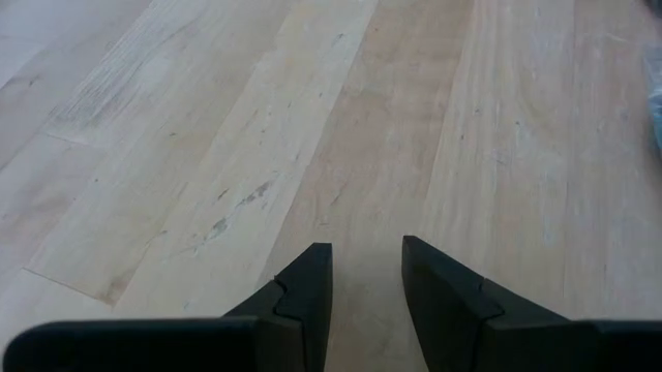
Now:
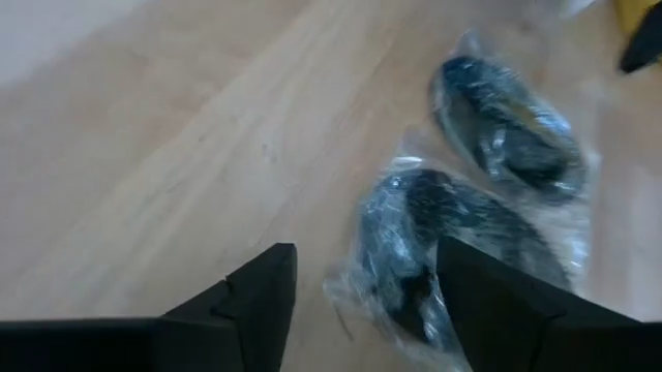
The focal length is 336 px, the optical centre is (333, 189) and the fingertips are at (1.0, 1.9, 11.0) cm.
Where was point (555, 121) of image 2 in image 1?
out of view
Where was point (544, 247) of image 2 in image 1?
out of view
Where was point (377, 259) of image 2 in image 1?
out of view
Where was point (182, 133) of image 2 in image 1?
[444, 138]
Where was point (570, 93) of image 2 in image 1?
out of view
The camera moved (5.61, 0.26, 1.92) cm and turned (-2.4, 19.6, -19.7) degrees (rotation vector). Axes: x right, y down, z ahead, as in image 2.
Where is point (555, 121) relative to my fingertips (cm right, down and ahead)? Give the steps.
Match in image 1: out of view, so can't triangulate
Estimated depth: about 18.1 cm
Right of the camera = (x - centre x) * depth / focal length = (555 - 333) * 18.1 / 336 = 12.0 cm
Down from the camera = (y - centre y) * depth / focal length = (121 - 189) * 18.1 / 336 = -3.7 cm
Offset = (right, down, depth) - fingertips = (12.0, -3.7, 18.1) - (1.0, 1.9, 11.0) = (11.0, -5.6, 7.1) cm
Would the fingertips close on that exact spot? no
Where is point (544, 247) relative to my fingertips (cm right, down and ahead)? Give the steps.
Match in image 1: out of view, so can't triangulate
Estimated depth: about 14.2 cm
Right of the camera = (x - centre x) * depth / focal length = (544 - 333) * 14.2 / 336 = 8.9 cm
Down from the camera = (y - centre y) * depth / focal length = (247 - 189) * 14.2 / 336 = 2.5 cm
Offset = (right, down, depth) - fingertips = (8.9, 2.5, 14.2) - (1.0, 1.9, 11.0) = (7.9, 0.6, 3.2) cm
Would the fingertips close on that exact spot? no
